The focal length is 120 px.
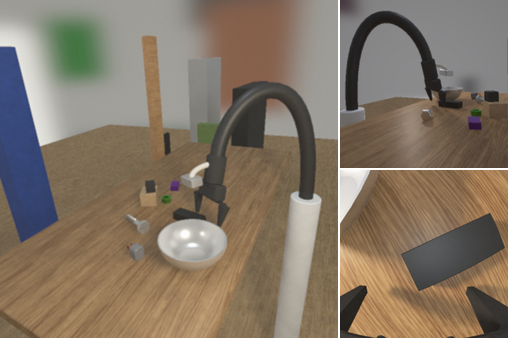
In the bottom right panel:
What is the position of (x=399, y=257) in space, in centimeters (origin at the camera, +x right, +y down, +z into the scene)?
(-2.7, 0.4, 13.2)

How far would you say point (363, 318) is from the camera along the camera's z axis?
13.6 cm

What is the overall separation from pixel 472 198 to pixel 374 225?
11.9cm

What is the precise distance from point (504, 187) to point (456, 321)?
185 mm

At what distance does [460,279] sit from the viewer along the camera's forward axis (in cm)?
13.1

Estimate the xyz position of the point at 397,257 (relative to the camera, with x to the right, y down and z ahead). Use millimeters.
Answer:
(-29, 3, 132)

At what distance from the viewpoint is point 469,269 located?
0.427ft

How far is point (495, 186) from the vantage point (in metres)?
0.125

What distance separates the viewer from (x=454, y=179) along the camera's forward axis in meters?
0.126

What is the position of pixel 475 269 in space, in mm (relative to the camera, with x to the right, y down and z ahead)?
(58, 17, 130)

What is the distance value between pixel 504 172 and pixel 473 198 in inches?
3.19

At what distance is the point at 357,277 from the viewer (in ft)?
0.440

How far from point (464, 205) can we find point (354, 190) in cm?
14.0

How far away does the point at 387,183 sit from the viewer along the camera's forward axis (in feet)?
0.423

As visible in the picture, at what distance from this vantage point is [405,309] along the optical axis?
134 millimetres

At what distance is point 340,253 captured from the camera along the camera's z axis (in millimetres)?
134
